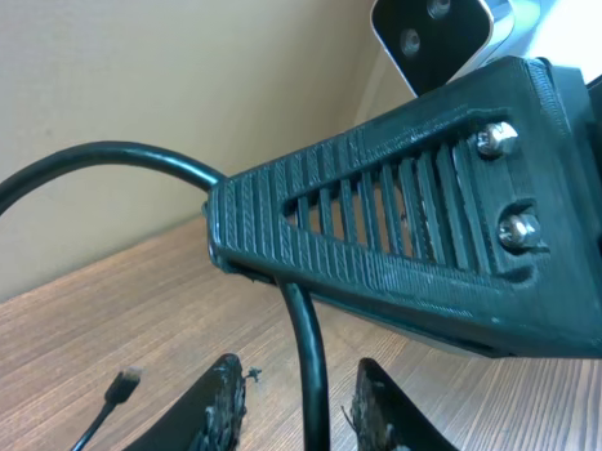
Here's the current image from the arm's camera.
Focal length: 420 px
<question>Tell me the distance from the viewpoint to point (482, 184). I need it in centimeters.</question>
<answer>8.7 centimeters</answer>
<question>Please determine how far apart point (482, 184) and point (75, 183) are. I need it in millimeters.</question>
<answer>508 millimeters</answer>
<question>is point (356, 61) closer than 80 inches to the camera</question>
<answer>yes</answer>
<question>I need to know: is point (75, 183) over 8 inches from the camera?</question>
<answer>yes</answer>
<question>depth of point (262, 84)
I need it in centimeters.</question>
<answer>65.6 centimeters</answer>
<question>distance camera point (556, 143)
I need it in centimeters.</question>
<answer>8.3 centimeters</answer>
